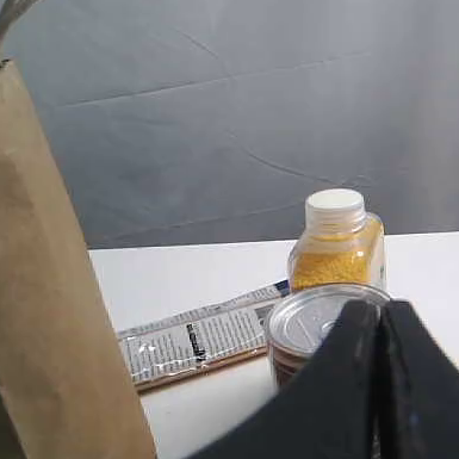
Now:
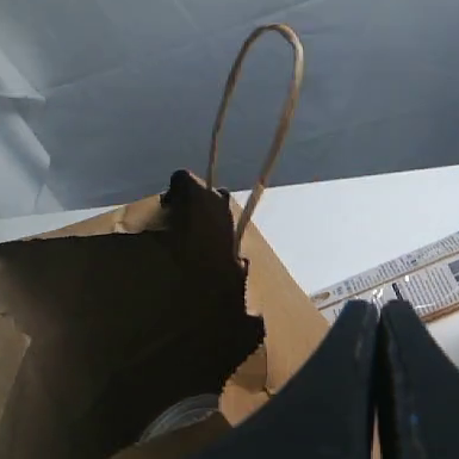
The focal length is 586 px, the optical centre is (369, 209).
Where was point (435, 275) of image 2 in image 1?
[238, 319]
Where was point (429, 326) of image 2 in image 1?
[224, 373]
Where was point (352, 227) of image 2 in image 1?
[158, 285]
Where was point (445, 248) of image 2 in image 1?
[255, 297]
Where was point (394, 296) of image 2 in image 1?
[186, 337]
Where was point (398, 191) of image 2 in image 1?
[218, 258]
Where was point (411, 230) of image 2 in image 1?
[224, 290]
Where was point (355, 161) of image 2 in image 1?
hidden
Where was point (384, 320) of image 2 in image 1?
on the gripper
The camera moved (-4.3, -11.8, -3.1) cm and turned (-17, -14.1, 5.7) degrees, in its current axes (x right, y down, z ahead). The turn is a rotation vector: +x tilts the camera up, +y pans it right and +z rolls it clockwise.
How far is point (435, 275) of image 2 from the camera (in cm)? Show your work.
In image 1: (238, 319)
Lens distortion: small
Without the rotation = (238, 319) rotated by (17, 14.1, -5.7) degrees = (388, 147)
Shift in y = 147 - 275 = -128 px
Pixels from centre = 147 - 209 = -62 px
Depth = (focal length × move down - pixels from centre × move ahead) / shift = (586 × (-11.8) - (-62) × (-3.1)) / (-128) = (-6914.8 - 192.2) / (-128) = -7107 / (-128) = 55.5 cm
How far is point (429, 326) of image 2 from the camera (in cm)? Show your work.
In image 1: (224, 373)
Lens distortion: small
Without the rotation = (224, 373) rotated by (17, 14.1, -5.7) degrees = (382, 198)
Shift in y = 198 - 326 = -128 px
Pixels from centre = 198 - 209 = -11 px
Depth = (focal length × move down - pixels from centre × move ahead) / shift = (586 × (-11.8) - (-11) × (-3.1)) / (-128) = (-6914.8 - 34.1) / (-128) = -6948.9 / (-128) = 54.3 cm
